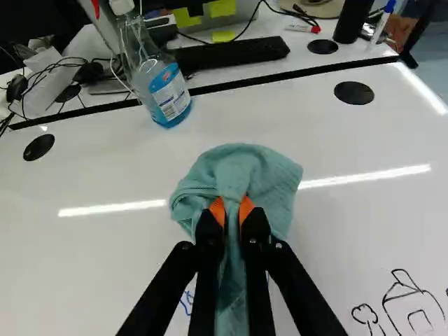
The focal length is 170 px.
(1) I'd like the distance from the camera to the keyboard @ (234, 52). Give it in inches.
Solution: Roughly 19.9 inches from the viewpoint.
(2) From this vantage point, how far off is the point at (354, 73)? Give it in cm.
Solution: I'd say 44.7 centimetres.
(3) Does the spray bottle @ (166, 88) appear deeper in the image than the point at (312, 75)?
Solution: no
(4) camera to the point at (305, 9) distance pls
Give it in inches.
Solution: It's roughly 24.7 inches from the lens.
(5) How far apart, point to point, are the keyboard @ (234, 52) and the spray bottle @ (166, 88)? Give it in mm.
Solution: Around 284 millimetres, point to point.
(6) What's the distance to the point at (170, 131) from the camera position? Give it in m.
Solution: Approximately 0.416 metres.
